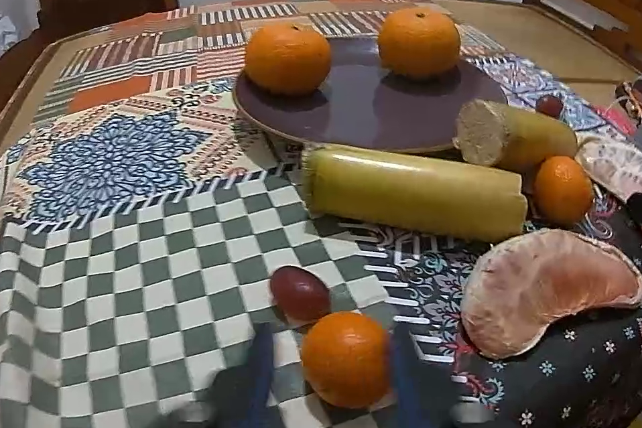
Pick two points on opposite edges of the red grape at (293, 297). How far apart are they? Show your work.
True size ~ 2.1 cm
Endpoints: (277, 308), (320, 280)
Apparent size = sqrt((320 - 277)**2 + (308 - 280)**2) = 51 px
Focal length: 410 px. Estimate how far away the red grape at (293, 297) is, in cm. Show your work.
Distance from the camera = focal length * true size / apparent size = 410 * 2.1 / 51 = 16.9 cm
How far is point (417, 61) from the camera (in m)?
0.288
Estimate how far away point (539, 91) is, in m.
0.345
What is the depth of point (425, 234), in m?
0.202
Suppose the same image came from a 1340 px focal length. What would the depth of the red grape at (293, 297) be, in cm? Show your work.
Distance from the camera = focal length * true size / apparent size = 1340 * 2.1 / 51 = 55.2 cm
